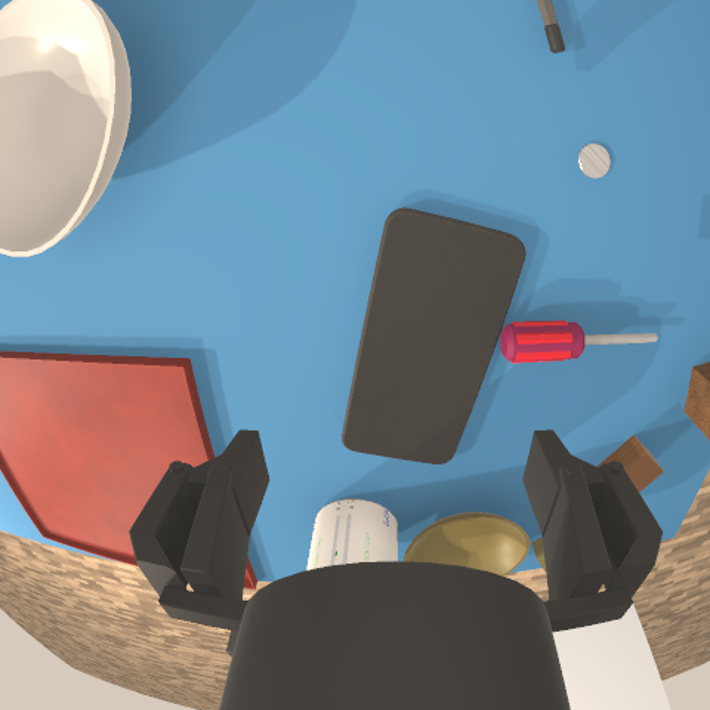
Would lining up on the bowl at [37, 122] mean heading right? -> no
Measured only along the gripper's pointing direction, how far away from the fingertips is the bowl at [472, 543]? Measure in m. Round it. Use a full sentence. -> The forward distance from the fingertips along the tool axis to the bowl at [472, 543] is 0.11 metres.
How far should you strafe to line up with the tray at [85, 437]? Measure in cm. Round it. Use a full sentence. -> For the fingers to line up with the tray at [85, 437], the hand should shift 26 centimetres to the left.
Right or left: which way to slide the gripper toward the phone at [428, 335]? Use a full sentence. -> In the photo, the phone at [428, 335] is found to the right of the gripper.
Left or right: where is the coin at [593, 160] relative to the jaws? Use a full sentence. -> The side of the gripper that the coin at [593, 160] is on is the right.
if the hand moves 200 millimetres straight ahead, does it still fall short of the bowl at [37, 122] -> no
